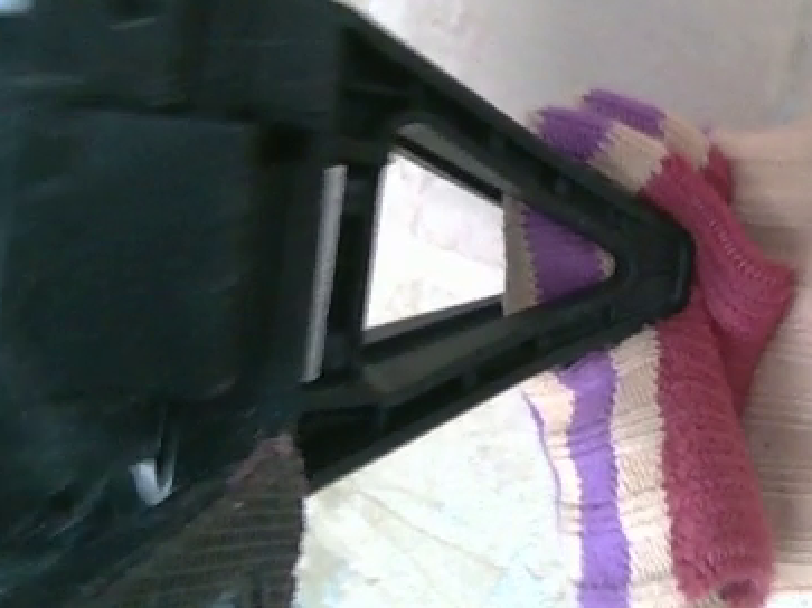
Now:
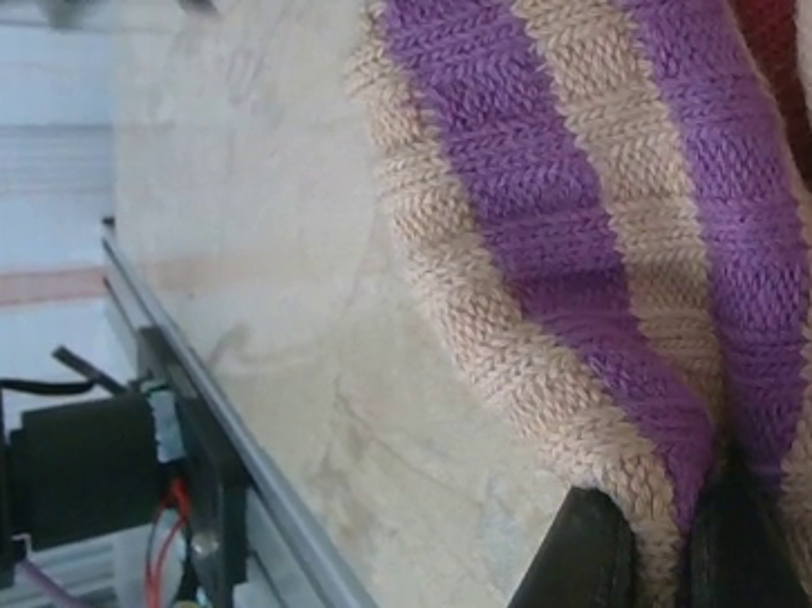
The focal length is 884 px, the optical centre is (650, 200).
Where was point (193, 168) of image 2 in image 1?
hidden
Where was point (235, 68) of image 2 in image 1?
hidden
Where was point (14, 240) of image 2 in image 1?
out of view
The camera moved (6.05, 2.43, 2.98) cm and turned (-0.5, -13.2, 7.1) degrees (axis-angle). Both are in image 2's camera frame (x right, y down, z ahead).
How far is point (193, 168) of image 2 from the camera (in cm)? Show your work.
In image 1: hidden, so can't triangulate
Estimated depth ≈ 39.9 cm
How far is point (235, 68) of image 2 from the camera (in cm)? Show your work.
In image 1: hidden, so can't triangulate
Estimated depth ≈ 32.7 cm
